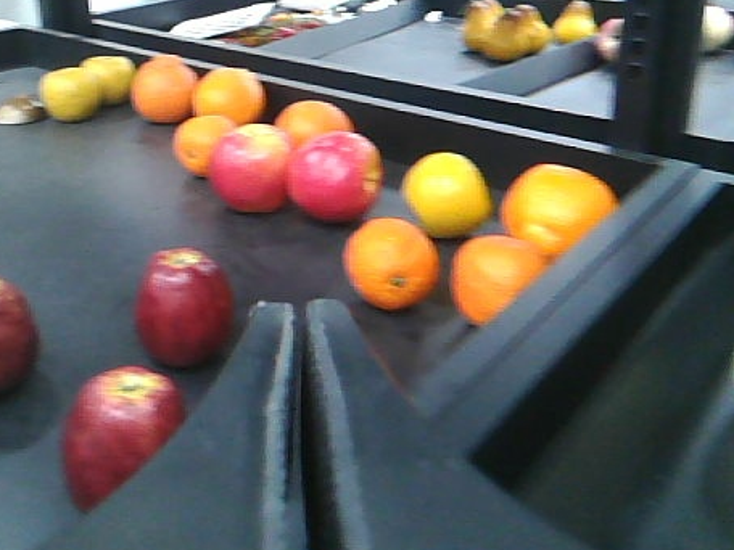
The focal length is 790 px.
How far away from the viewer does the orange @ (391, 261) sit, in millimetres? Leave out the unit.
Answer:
629
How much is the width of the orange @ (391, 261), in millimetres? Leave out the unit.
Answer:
73
